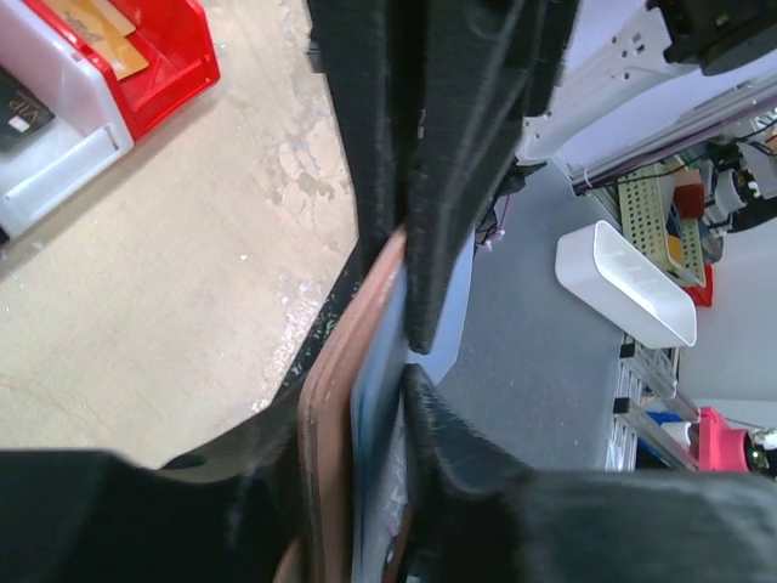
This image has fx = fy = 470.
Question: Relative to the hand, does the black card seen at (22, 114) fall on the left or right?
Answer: left

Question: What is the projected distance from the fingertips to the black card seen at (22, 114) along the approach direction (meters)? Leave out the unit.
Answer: 0.276

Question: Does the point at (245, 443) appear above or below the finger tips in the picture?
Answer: below

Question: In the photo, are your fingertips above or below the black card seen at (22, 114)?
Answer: below

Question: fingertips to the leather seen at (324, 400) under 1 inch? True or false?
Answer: false

